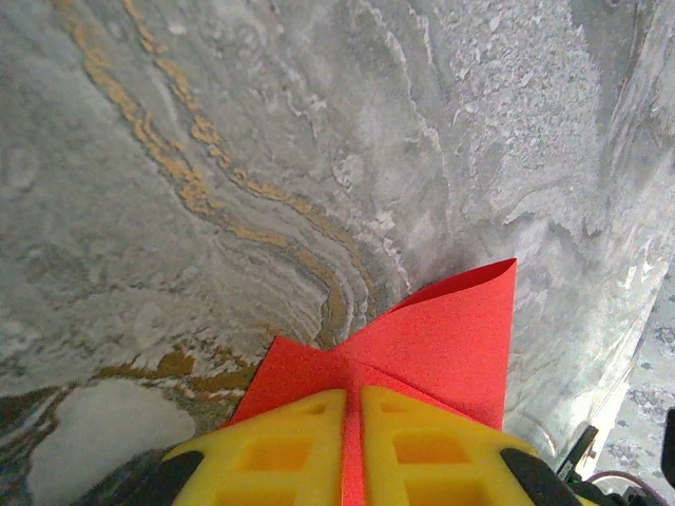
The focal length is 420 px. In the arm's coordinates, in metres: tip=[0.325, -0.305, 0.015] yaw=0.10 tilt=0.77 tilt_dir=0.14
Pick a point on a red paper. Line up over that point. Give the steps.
Red paper: at (437, 350)
Going straight down, the gripper lands at: (342, 404)
Gap right in the image ~ 0.029 m
Gap up in the image ~ 0.002 m
Image right, in the arm's axes = (cos(yaw), sin(yaw)) = (cos(0.10), sin(0.10)) = (0.995, 0.100)
Image up, in the arm's axes = (-sin(yaw), cos(yaw)) = (-0.100, 0.995)
Move = gap right * image right + gap up * image up = 0.029 * (0.995, 0.100) + 0.002 * (-0.100, 0.995) = (0.029, 0.005) m
New position = tip + move = (0.325, -0.305) + (0.029, 0.005) = (0.354, -0.300) m
Distance to move = sqrt(0.029**2 + 0.005**2) = 0.029 m
Lined up already (within 0.02 m)? 0.029 >= 0.02, so no
